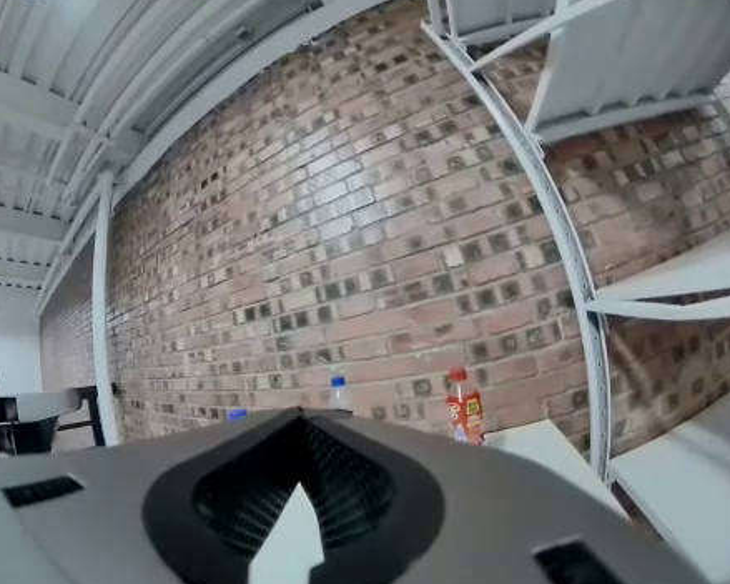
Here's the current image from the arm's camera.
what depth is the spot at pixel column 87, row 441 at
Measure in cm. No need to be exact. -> 114 cm
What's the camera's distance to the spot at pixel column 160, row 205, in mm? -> 1080 mm
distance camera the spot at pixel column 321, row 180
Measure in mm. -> 783 mm
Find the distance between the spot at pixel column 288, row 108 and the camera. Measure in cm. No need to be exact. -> 85 cm
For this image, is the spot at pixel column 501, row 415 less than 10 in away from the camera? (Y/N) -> N
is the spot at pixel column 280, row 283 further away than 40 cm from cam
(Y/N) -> Y
